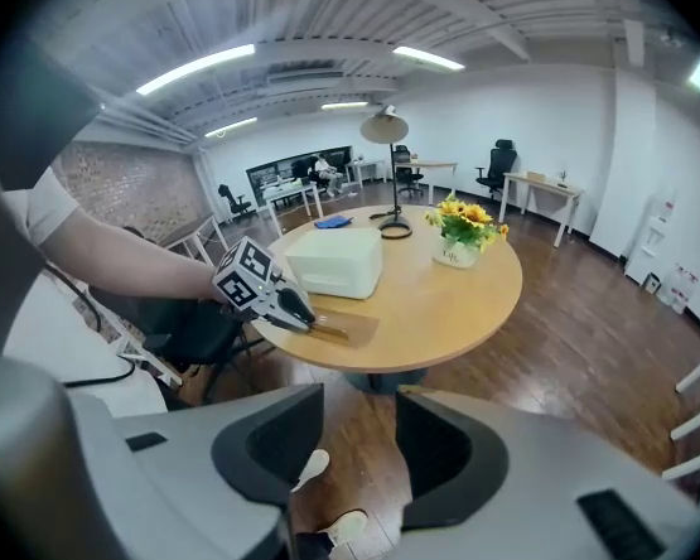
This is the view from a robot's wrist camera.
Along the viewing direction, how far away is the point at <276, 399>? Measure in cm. roughly 8.0 cm
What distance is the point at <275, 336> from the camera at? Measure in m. roughly 0.414 m
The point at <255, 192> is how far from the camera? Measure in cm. roughly 461.0 cm
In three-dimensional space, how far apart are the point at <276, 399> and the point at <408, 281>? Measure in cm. roughly 44.4 cm
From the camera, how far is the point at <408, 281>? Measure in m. roughly 0.479 m
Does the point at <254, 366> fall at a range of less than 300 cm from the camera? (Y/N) Y
